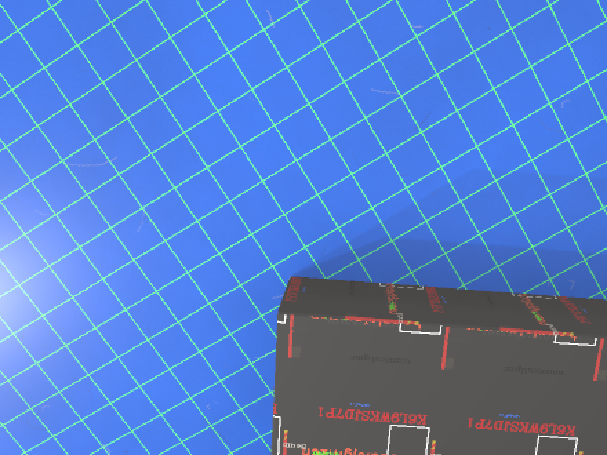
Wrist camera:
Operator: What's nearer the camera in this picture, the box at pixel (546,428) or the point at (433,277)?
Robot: The box at pixel (546,428)
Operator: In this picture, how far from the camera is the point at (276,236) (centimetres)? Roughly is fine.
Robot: Approx. 26 centimetres
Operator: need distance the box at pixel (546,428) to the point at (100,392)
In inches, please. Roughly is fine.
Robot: Approx. 7 inches
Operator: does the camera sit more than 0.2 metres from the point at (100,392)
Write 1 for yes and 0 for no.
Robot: 1
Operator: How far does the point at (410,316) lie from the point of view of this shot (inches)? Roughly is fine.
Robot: Approx. 9 inches
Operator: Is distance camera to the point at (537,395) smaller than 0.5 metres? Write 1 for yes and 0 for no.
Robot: 1
